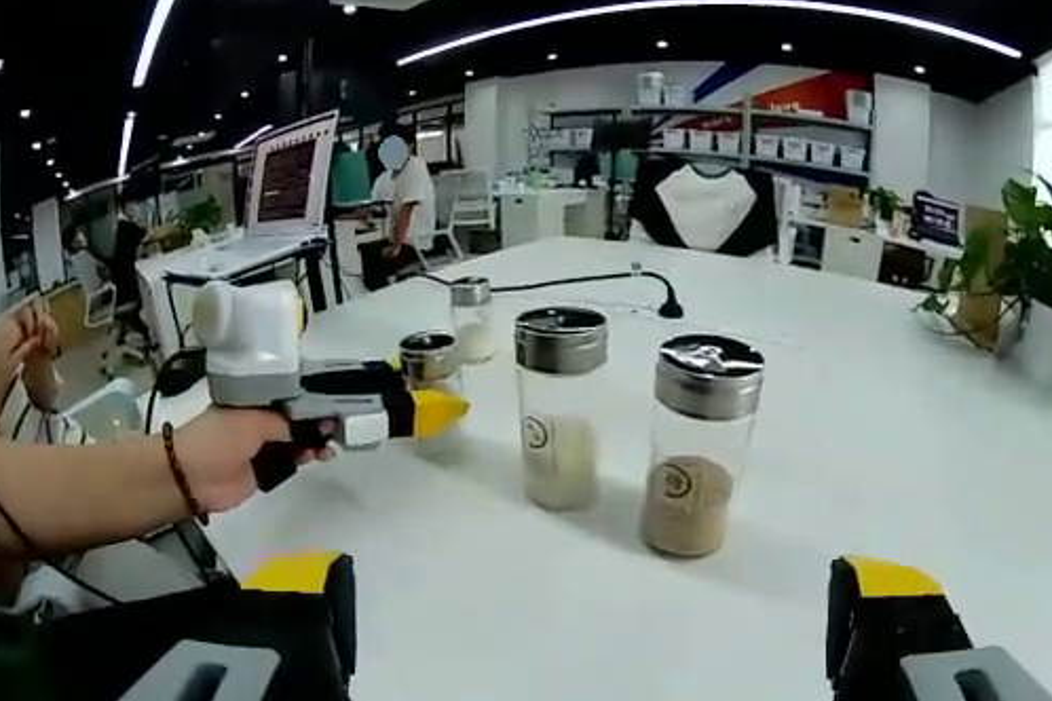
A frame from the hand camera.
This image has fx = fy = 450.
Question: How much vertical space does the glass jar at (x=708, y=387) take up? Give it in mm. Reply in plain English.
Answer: The glass jar at (x=708, y=387) rises 121 mm from the table.

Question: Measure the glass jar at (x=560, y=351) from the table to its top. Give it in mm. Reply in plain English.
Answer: The glass jar at (x=560, y=351) stands 121 mm high.

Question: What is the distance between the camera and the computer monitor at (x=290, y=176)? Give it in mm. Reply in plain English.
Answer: The distance between the lens and the computer monitor at (x=290, y=176) is 694 mm.

